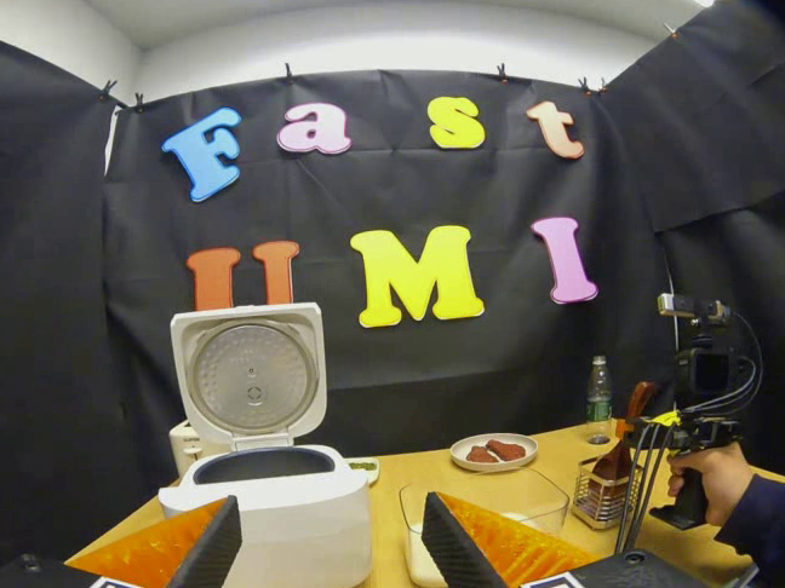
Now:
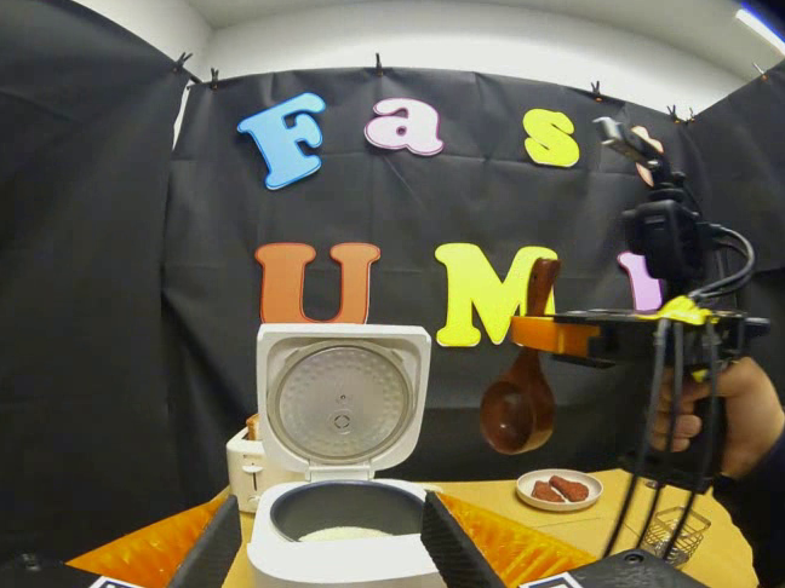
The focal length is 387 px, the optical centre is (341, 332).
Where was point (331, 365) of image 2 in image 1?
[236, 343]
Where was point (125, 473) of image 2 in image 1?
[91, 476]
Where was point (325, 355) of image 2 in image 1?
[229, 334]
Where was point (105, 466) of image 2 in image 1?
[72, 469]
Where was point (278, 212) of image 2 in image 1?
[204, 221]
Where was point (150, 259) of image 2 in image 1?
[93, 275]
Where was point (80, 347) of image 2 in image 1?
[38, 359]
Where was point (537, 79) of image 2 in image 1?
[441, 69]
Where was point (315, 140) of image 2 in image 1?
[233, 152]
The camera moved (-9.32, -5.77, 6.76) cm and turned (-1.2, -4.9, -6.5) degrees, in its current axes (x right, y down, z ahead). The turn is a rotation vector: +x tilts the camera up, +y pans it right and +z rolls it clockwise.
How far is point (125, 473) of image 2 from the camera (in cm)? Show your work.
In image 1: (91, 476)
Lens distortion: too large to triangulate
Estimated depth ≈ 78.3 cm
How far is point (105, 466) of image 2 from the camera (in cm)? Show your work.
In image 1: (72, 469)
Lens distortion: too large to triangulate
Estimated depth ≈ 74.0 cm
